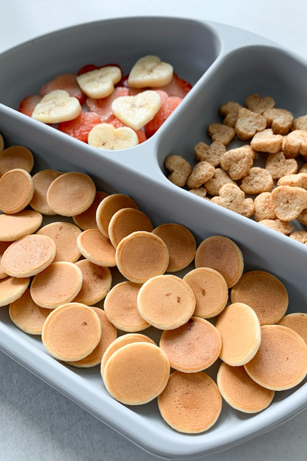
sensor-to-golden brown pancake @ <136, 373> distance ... 29.3 cm
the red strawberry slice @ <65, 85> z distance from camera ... 39.2 cm
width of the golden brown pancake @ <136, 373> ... 3.3 cm
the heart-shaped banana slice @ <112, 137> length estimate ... 2.9 cm
